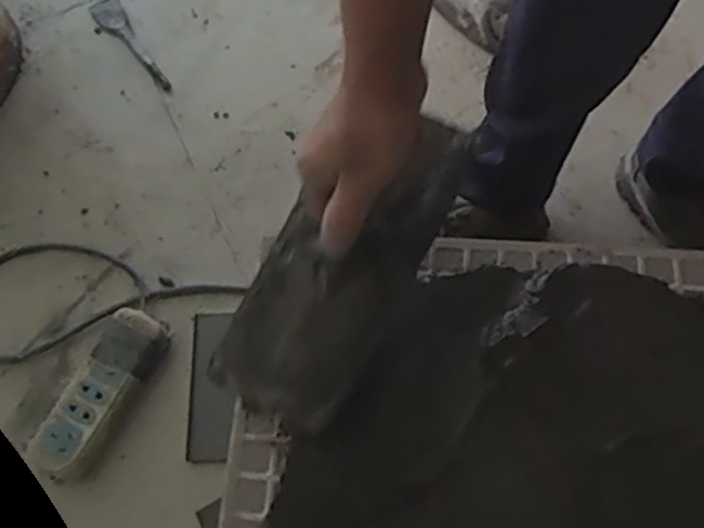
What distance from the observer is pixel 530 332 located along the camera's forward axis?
0.541 m

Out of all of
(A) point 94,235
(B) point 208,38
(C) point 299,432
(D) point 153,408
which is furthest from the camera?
(B) point 208,38

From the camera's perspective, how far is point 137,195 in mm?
831

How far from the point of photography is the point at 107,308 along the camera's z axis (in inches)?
30.00

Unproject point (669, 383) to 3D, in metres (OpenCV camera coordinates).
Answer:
(0.244, 0.092, 0.542)

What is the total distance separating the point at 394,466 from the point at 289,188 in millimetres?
397

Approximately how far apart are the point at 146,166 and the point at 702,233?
24.69 inches

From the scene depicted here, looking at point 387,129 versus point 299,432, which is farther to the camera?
point 299,432

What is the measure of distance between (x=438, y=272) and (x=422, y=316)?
4.8 cm

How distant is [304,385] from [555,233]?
0.410 meters

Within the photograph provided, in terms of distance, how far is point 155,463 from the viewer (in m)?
0.697

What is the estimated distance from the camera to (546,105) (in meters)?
0.644

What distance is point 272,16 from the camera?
934mm

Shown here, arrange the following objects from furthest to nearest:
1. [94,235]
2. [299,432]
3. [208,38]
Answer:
[208,38]
[94,235]
[299,432]

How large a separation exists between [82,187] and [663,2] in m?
0.642

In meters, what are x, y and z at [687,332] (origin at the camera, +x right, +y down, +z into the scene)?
(0.262, 0.054, 0.551)

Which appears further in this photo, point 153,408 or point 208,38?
point 208,38

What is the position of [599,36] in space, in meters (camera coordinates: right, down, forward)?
(0.208, -0.192, 0.594)

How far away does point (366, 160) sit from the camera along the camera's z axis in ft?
1.436

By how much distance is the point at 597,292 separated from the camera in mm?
559

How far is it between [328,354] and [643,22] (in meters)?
0.384

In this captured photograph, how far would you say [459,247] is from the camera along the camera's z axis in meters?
0.586
